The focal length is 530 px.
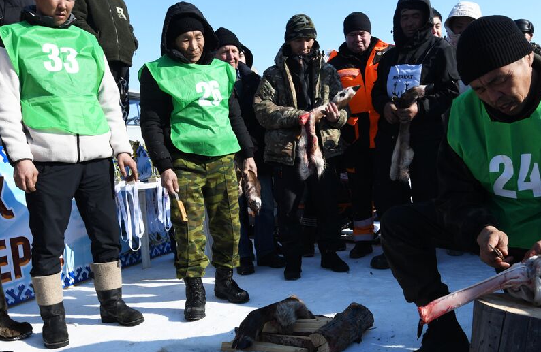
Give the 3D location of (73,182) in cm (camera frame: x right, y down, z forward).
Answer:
(-131, 5, 352)

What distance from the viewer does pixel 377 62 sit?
572cm

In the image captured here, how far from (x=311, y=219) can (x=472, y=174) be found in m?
3.01

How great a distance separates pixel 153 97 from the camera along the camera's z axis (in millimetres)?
4028

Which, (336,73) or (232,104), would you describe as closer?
(232,104)

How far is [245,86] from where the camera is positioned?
221 inches

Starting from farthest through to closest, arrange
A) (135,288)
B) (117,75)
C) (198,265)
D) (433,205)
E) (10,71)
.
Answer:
(117,75)
(135,288)
(198,265)
(10,71)
(433,205)

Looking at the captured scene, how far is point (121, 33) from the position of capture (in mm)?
5679

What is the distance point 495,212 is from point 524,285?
550 millimetres

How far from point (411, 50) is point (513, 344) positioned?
11.4ft

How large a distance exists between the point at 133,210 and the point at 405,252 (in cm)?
344

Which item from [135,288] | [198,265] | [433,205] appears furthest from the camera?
[135,288]

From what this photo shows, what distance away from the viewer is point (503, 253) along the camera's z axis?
2.32 meters

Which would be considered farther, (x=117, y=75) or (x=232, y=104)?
(x=117, y=75)

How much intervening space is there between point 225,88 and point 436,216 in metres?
2.10

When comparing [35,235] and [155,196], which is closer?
[35,235]

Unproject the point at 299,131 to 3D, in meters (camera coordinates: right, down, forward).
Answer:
(0.26, -0.39, 4.84)

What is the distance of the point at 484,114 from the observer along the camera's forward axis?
2547 mm

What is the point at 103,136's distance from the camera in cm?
367

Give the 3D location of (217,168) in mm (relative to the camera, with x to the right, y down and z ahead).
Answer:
(-406, -54, 4098)

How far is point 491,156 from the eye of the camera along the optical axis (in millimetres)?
2531

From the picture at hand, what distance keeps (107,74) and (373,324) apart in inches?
99.9

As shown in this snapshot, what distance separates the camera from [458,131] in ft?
8.65
